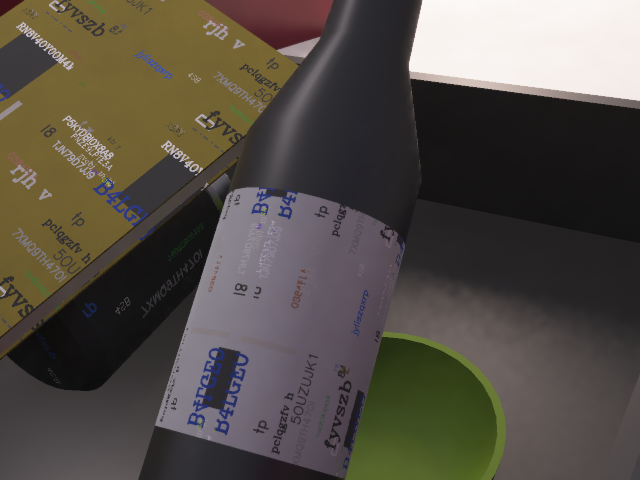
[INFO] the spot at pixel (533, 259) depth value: 42.9 cm
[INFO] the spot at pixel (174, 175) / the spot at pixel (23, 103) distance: 8.2 cm
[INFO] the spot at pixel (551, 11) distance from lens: 65.6 cm
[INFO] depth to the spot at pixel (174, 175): 35.6 cm
